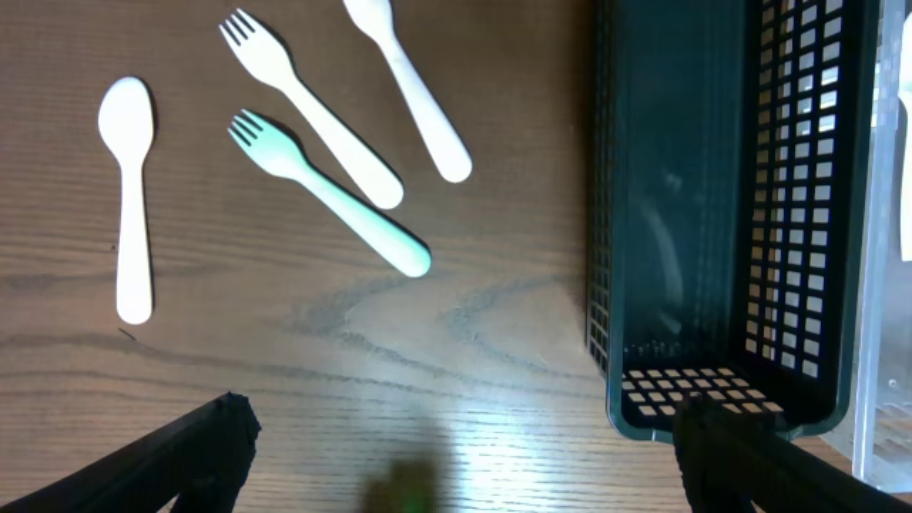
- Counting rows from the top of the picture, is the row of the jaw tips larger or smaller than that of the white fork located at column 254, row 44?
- larger
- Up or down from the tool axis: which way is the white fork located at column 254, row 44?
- up
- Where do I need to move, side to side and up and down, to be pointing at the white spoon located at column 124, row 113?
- left: 215 millimeters / up: 26 millimeters
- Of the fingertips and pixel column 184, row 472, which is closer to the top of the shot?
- the fingertips
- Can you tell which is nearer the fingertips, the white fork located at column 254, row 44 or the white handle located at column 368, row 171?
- the white handle
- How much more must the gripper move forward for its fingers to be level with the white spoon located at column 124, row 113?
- 234 millimeters
